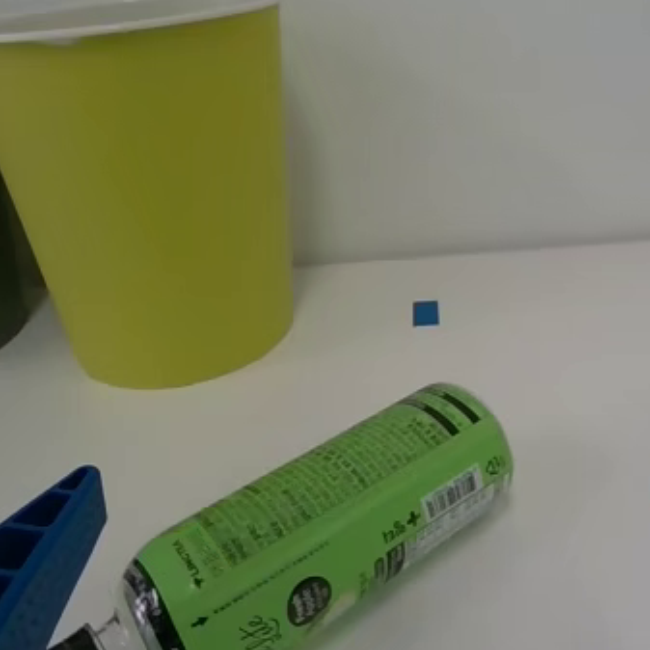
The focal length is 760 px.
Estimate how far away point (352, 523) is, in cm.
30.0
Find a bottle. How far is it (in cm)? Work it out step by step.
Pixel: (311, 552)
Edges: (224, 498), (314, 633)
Size in the image = √((314 − 224)² + (633 − 498)²) = 162 px
Actual size ≈ 6.2 cm
Depth = focal length × actual size / size in the image = 760 × 6.2 / 162 = 29.1 cm
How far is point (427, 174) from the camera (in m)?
0.64
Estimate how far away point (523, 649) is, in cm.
30.1
